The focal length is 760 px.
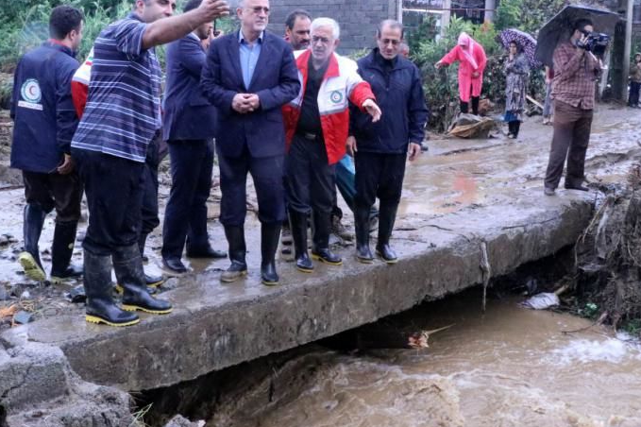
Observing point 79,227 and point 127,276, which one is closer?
point 127,276

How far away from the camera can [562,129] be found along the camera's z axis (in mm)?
7090

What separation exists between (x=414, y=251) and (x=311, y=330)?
1.10 meters

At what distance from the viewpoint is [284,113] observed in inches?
188

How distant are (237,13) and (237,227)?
128cm

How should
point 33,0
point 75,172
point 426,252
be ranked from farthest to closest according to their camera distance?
point 33,0, point 426,252, point 75,172

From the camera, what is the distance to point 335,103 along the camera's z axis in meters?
4.74

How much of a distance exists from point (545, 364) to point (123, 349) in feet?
10.7

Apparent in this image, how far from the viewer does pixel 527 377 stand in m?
5.48

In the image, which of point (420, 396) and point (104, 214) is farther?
point (420, 396)

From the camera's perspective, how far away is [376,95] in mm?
4930

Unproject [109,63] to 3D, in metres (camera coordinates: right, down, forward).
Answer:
(-1.01, -0.72, 3.65)

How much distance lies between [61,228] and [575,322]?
431 cm

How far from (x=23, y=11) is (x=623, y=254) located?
14.2 m

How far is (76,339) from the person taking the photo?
375 centimetres

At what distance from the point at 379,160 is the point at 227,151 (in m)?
1.12

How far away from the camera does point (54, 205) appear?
15.7 feet

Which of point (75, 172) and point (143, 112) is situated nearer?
point (143, 112)

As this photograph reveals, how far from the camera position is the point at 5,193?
7.69 metres

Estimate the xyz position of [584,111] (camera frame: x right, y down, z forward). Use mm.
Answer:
(2450, -941, 7003)

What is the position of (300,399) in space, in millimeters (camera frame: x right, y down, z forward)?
(-135, 1268, 5221)

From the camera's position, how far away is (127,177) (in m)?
3.75

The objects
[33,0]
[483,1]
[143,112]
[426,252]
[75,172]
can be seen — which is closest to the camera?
[143,112]
